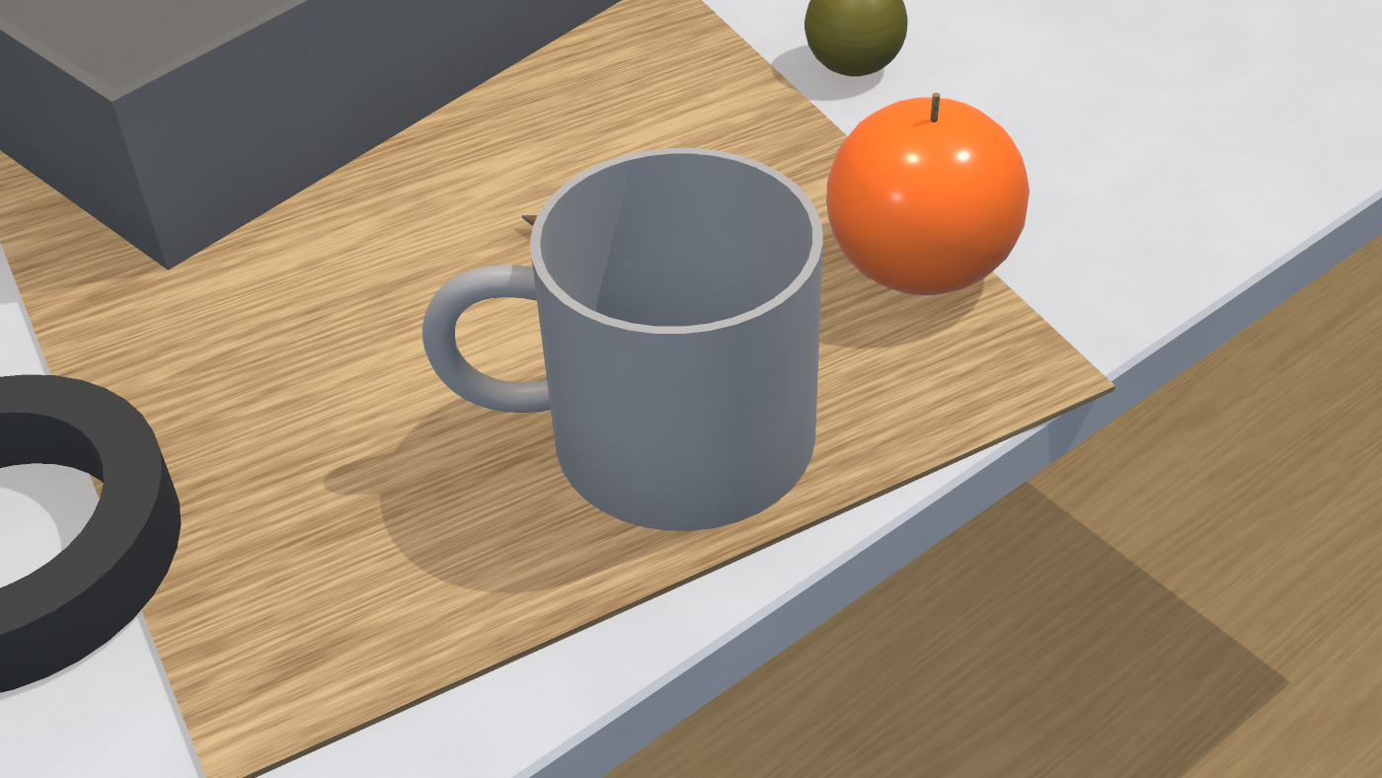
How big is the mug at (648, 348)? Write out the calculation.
Actual span ≈ 11.4 cm
Edge pixels: (557, 459), (788, 178)
Span in pixels = √((788 − 557)² + (459 − 178)²) = 364 px
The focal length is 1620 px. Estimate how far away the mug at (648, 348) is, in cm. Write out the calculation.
Depth = focal length × actual span / span in pixels = 1620 × 11.4 / 364 = 50.7 cm
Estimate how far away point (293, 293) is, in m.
0.590
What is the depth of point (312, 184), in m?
0.637
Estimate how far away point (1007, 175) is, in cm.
54.2
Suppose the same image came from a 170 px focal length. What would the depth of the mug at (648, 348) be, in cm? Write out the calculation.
Depth = focal length × actual span / span in pixels = 170 × 11.4 / 364 = 5.3 cm
